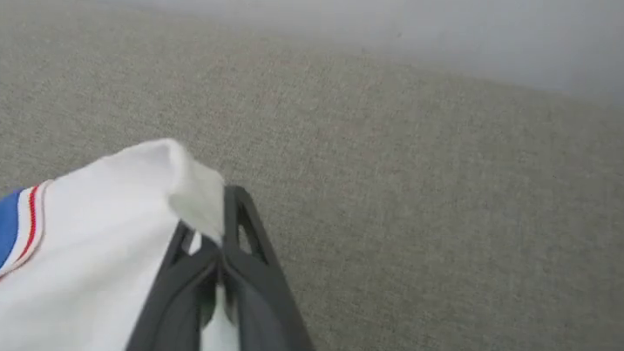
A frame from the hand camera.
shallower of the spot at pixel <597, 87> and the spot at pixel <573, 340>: The spot at pixel <573, 340>
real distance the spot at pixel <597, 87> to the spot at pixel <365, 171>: 22.3 centimetres
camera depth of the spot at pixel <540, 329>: 21.8 centimetres
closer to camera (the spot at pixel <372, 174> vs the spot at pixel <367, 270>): The spot at pixel <367, 270>
